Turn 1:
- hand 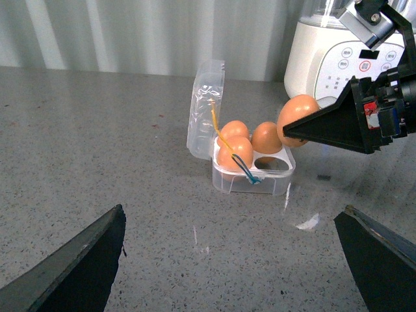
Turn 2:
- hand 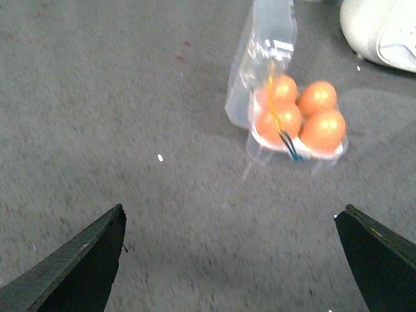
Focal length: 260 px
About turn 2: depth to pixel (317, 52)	45.1 cm.
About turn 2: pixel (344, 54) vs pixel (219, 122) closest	Pixel (219, 122).
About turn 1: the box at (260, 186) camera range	31.1 cm.
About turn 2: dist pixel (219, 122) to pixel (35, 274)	26.4 cm.
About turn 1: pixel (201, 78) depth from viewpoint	26.3 cm.
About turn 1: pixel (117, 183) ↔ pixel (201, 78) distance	16.6 cm.
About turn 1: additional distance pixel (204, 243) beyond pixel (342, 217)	15.5 cm.
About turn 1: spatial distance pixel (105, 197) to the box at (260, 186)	18.3 cm.
